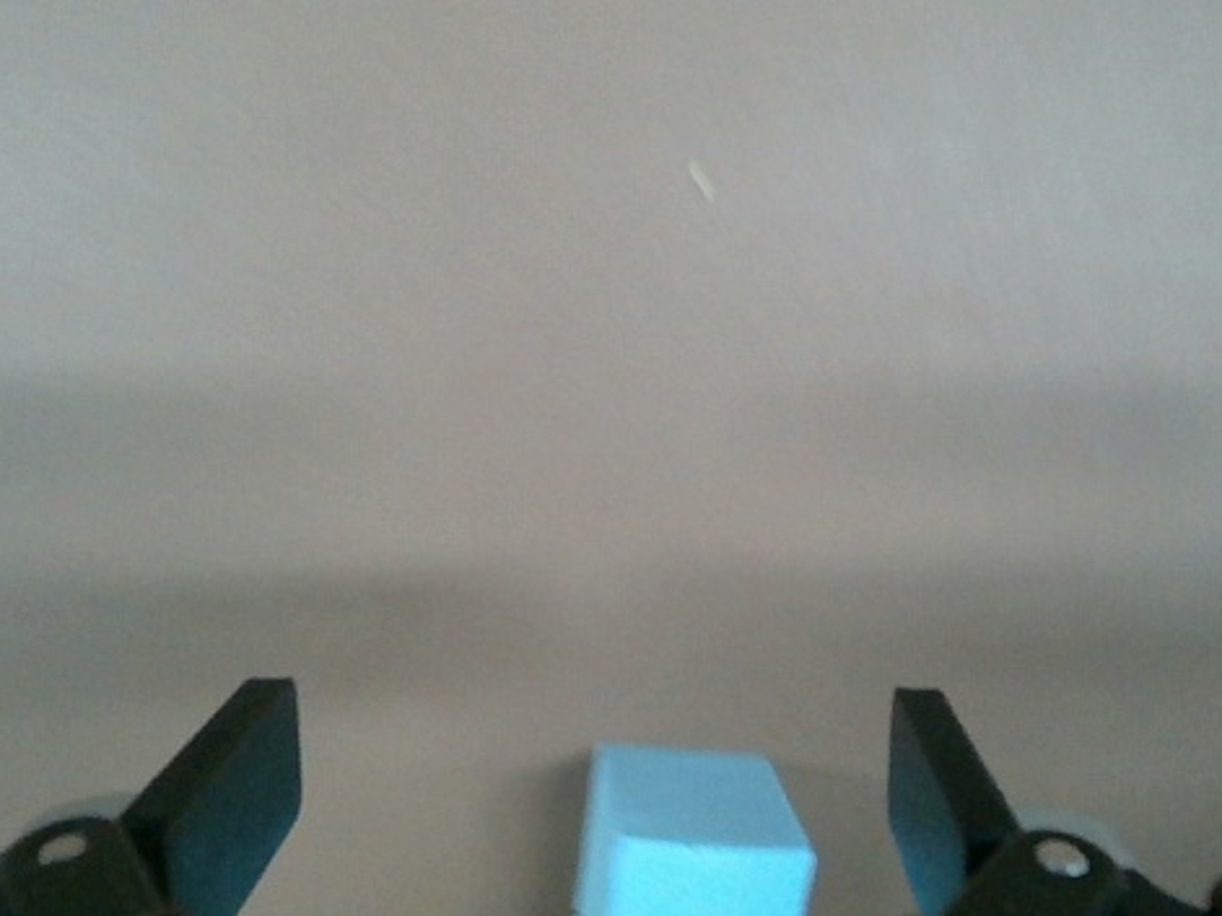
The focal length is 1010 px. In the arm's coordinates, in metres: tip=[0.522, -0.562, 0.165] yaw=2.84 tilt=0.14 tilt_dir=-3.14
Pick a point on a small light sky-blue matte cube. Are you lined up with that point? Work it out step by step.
Small light sky-blue matte cube: pixel (694, 880)
Spot straight below the gripper: (560, 538)
Offset right in the picture ≈ 0.030 m
Offset up in the picture ≈ -0.077 m
Picture right, in the arm's axes = (cos(yaw), sin(yaw)) = (cos(2.84), sin(2.84)) = (-0.955, 0.297)
Picture up, in the arm's axes = (-sin(yaw), cos(yaw)) = (-0.297, -0.955)
Move = offset right * picture right + offset up * picture up = 0.030 * (-0.955, 0.297) + (-0.077) * (-0.297, -0.955) = (-0.006, 0.082) m
New position = tip + move = (0.522, -0.562) + (-0.006, 0.082) = (0.516, -0.480) m
Length of the move = sqrt((-0.006)^2 + 0.082^2) = 0.082 m
Lined up (within 0.02 m)? 0.082 >= 0.02, so no
